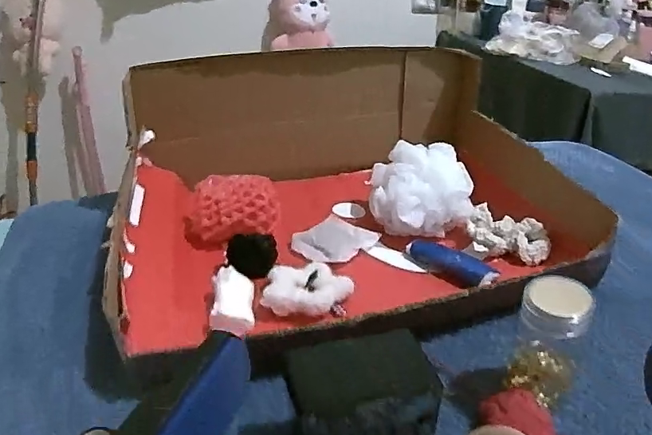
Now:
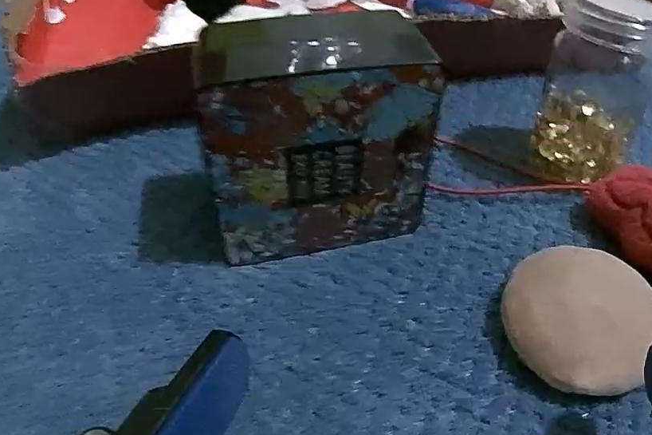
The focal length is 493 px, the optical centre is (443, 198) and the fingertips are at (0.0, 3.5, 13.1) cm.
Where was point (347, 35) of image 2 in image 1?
[379, 365]
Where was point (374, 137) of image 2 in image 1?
[402, 421]
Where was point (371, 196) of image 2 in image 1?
out of view
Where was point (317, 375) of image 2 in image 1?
out of view
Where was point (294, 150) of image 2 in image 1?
[355, 434]
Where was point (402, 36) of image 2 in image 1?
[414, 369]
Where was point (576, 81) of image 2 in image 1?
[536, 337]
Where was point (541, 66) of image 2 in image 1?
[512, 309]
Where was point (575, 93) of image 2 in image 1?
[535, 344]
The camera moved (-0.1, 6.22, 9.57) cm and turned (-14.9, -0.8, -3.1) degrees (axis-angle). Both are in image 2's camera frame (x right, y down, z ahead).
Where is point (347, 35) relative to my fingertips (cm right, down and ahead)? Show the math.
Match in image 1: (379, 365)
Lens distortion: too large to triangulate
Depth by eye: about 13.4 cm
Right of the camera: about -2.8 cm
Down from the camera: about -4.7 cm
From the fingertips = (right, down, depth) - fingertips = (-2.8, -4.7, 13.4) - (0.0, 3.5, 13.1) = (-2.8, -8.2, 0.3) cm
Between the fingers? no
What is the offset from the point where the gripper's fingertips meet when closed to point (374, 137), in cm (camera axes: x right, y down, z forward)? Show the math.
Match in image 1: (402, 421)
Lens distortion: too large to triangulate
Depth by eye: about 13.7 cm
Right of the camera = (x - centre x) * depth / focal length = (374 - 443) * 13.7 / 493 = -1.9 cm
Down from the camera = (y - centre y) * depth / focal length = (137 - 198) * 13.7 / 493 = -1.7 cm
From the fingertips = (right, down, depth) - fingertips = (-1.9, -1.7, 13.7) - (0.0, 3.5, 13.1) = (-1.9, -5.2, 0.6) cm
Between the fingers? no
